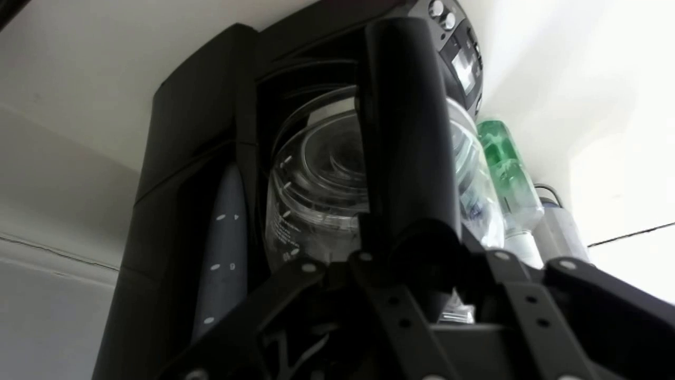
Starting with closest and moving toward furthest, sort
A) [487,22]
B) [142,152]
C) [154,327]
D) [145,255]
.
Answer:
[154,327], [145,255], [487,22], [142,152]

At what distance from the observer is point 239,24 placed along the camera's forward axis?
263 mm

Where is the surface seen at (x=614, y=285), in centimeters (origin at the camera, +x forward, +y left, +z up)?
(10.9, -7.7, -2.6)

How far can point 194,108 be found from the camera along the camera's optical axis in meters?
0.252

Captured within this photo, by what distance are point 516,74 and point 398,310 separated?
28.9 centimetres

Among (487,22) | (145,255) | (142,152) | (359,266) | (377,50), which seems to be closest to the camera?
(359,266)

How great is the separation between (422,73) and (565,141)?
323 mm

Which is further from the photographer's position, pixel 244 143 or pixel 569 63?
pixel 569 63

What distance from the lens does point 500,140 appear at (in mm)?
343

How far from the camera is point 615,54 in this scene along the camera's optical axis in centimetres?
30.8

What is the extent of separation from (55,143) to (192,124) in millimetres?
177

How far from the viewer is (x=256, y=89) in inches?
9.61

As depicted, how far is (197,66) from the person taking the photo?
26.9cm

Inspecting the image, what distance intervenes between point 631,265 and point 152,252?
33.95 inches

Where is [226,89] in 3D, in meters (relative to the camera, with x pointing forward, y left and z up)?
(0.241, 0.071, 0.064)

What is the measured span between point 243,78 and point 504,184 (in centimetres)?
22.1

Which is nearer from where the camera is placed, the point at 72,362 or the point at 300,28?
the point at 300,28

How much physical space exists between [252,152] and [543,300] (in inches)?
6.37

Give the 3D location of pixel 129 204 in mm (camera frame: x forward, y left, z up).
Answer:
(377, 205, -11)

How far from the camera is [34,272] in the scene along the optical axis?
0.996ft

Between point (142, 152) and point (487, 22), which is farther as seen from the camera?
point (142, 152)

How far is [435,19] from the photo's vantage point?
0.238 m

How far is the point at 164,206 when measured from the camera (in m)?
0.222
